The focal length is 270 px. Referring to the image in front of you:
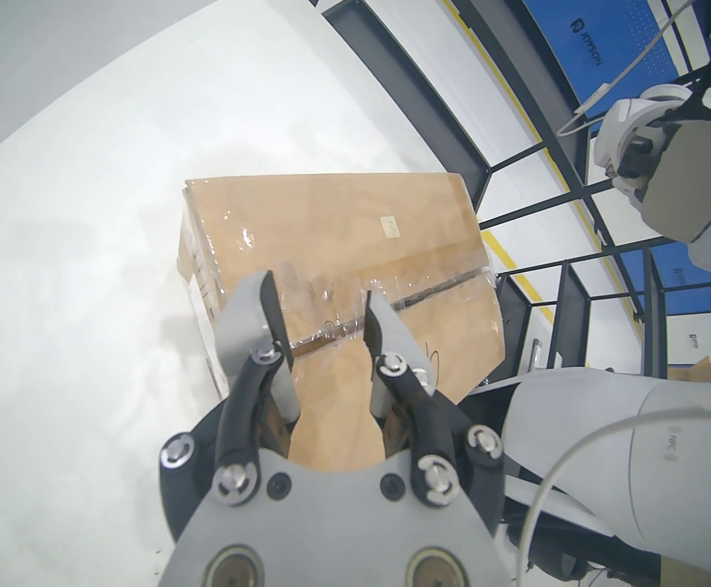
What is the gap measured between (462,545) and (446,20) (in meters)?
2.936

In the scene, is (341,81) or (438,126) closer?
(341,81)

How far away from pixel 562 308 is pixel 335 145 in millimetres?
1445

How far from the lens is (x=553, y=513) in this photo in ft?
1.171

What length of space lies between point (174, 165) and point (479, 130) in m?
2.250

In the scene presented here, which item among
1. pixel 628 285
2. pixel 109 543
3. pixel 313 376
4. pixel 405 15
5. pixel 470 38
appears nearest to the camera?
pixel 313 376

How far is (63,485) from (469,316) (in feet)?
1.427

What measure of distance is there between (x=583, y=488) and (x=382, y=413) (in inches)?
16.85

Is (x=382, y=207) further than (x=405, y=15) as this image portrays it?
No

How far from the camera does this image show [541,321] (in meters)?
1.921

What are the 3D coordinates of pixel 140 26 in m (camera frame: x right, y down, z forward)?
(-0.246, -0.336, 0.289)

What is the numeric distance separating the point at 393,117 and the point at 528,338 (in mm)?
1850

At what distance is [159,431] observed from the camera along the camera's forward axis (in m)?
0.264

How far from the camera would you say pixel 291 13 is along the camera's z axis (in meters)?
0.414

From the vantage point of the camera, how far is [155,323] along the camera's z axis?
274 millimetres

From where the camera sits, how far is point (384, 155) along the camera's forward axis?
0.494 metres

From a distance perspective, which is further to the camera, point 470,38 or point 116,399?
point 470,38

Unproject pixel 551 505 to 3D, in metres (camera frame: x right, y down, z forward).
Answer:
(0.312, 0.305, 0.359)

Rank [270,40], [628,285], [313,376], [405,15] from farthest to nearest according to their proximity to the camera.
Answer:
1. [628,285]
2. [405,15]
3. [270,40]
4. [313,376]

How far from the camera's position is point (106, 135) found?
26.5 centimetres

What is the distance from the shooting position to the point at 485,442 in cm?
6.9

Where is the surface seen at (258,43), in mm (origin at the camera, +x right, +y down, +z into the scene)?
(-121, -382, 374)

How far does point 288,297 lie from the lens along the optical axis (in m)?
0.175
